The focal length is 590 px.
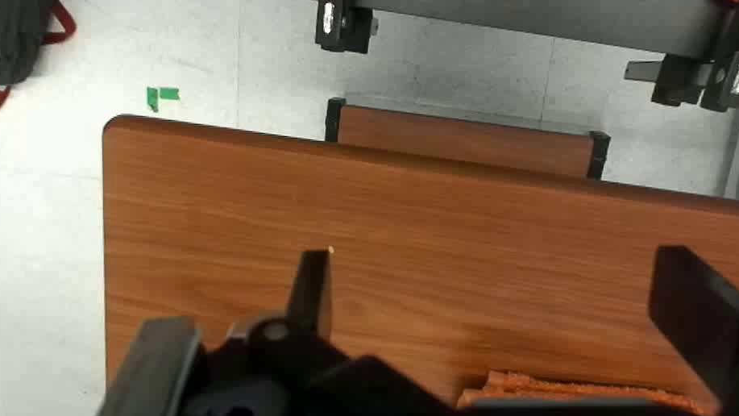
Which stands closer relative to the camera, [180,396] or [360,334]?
[180,396]

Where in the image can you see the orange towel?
(576,392)

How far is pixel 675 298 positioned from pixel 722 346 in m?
0.021

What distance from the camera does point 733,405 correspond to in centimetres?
8.7

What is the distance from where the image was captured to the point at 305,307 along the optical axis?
0.412ft

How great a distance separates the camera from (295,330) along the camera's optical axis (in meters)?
0.116

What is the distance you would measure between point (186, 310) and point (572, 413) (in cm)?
46.4

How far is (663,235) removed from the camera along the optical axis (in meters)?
0.414

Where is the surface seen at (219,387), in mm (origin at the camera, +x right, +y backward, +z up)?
(-28, -111, -33)

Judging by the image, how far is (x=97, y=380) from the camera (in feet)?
5.230

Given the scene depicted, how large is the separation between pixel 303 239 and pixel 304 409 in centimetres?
37.7

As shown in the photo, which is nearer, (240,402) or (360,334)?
(240,402)

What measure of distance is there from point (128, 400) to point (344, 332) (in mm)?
406

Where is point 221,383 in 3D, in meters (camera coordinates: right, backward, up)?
(-0.028, -0.111, -0.033)

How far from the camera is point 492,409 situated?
95 mm

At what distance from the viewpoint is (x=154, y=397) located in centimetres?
9.6

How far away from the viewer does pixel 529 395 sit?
454mm
